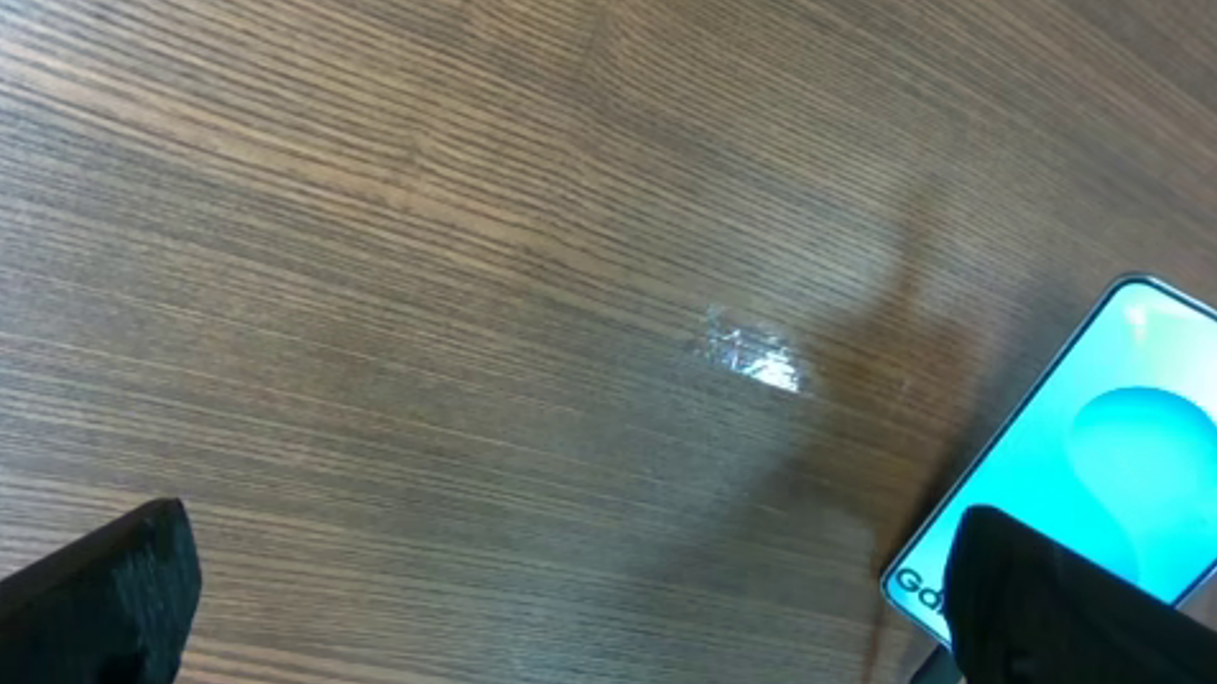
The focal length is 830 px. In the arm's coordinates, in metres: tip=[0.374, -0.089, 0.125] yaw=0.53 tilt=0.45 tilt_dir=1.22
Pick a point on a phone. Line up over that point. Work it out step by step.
Phone: pixel (1182, 422)
Going straight down, the gripper lands at: (400, 293)
Gap right in the picture ~ 0.194 m
Gap up in the picture ~ -0.031 m
Picture right, in the arm's axes = (cos(yaw), sin(yaw)) = (cos(0.53), sin(0.53)) = (0.863, 0.506)
Picture up, in the arm's axes = (-sin(yaw), cos(yaw)) = (-0.506, 0.863)
Move = gap right * picture right + gap up * picture up = 0.194 * (0.863, 0.506) + (-0.031) * (-0.506, 0.863) = (0.183, 0.071) m
New position = tip + move = (0.374, -0.089) + (0.183, 0.071) = (0.557, -0.018) m
Distance to move = sqrt(0.183**2 + 0.071**2) = 0.196 m
Already lined up (within 0.02 m)? 0.196 >= 0.02, so no
